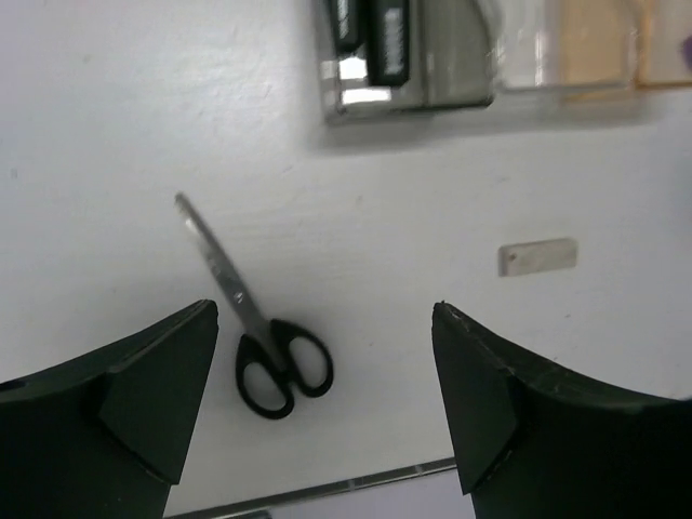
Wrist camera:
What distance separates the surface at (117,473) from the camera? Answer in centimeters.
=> 8.5 cm
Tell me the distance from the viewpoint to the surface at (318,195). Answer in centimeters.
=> 26.9 cm
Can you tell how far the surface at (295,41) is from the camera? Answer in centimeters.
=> 24.9 cm
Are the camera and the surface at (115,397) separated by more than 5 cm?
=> yes
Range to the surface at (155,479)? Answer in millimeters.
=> 102 mm
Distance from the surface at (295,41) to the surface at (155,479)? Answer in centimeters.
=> 23.6 cm
